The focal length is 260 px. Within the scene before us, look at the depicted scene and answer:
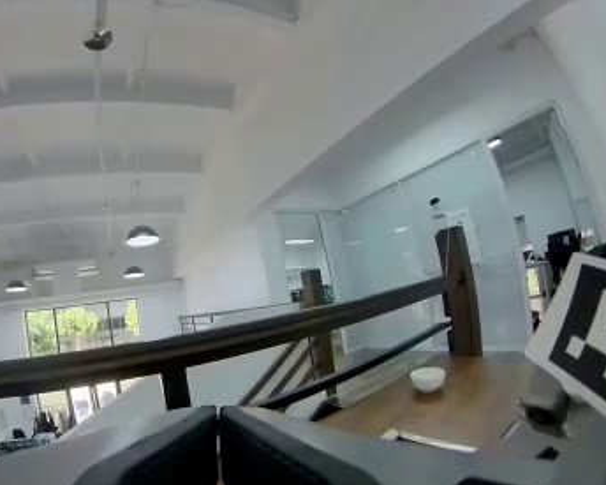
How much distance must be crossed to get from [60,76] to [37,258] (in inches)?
174.76

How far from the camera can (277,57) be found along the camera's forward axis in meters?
2.609

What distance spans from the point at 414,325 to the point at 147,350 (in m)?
3.936

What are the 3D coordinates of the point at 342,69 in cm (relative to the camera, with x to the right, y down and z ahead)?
(37.2, -134.2, 201.7)

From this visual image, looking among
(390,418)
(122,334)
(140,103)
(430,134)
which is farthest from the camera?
(122,334)

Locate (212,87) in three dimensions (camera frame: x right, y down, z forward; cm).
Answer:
(-101.9, -200.2, 304.7)

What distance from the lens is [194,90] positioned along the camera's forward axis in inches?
118.03

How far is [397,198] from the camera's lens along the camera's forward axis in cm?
397.7

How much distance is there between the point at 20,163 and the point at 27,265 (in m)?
2.965

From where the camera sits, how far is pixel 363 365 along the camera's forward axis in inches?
34.66

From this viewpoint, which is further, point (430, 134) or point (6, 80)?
point (430, 134)

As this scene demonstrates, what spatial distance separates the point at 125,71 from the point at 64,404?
7380 millimetres

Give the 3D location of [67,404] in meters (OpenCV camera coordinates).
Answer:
(-5.565, 4.027, 4.053)

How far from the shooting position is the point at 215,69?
2802mm

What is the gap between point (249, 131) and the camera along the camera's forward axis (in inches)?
124.07

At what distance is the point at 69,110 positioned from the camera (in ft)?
7.267

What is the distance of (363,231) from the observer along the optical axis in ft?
14.604

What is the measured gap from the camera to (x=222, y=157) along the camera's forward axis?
12.389 ft

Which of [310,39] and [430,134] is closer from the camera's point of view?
[310,39]

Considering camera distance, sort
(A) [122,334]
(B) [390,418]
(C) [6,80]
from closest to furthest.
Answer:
(B) [390,418]
(C) [6,80]
(A) [122,334]

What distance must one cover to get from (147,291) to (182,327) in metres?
1.137

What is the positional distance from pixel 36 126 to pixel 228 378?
3.710 metres

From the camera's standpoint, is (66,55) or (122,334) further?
(122,334)
